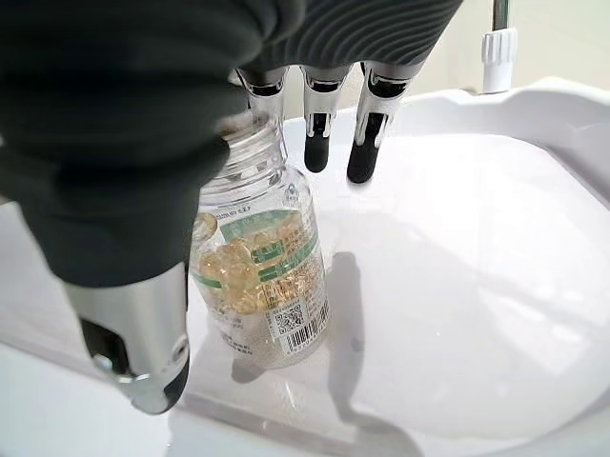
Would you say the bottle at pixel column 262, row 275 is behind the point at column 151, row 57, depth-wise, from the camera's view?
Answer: yep
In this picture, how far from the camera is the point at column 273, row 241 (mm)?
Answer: 108
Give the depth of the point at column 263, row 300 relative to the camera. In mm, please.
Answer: 117
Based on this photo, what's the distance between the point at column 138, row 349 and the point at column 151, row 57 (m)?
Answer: 0.059
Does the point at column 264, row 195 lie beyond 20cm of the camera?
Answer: nope
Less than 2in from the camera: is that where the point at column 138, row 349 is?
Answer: nope
